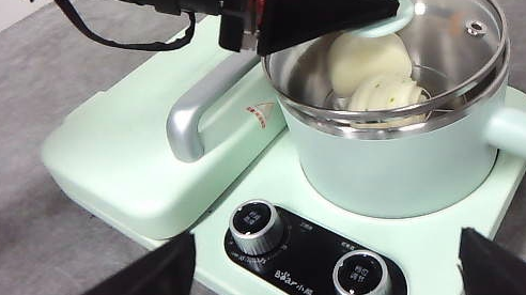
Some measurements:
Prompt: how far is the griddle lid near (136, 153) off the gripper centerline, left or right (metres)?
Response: left by 0.147 meters

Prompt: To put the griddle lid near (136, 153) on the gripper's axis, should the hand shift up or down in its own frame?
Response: down

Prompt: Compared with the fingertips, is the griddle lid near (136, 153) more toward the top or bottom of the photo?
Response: top

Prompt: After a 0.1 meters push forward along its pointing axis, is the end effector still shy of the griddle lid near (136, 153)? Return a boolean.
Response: true

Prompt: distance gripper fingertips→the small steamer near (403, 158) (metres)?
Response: 0.171 meters

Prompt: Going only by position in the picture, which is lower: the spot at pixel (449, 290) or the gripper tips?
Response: the spot at pixel (449, 290)

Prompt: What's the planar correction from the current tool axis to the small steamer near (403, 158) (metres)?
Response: right by 0.046 meters, down by 0.048 meters

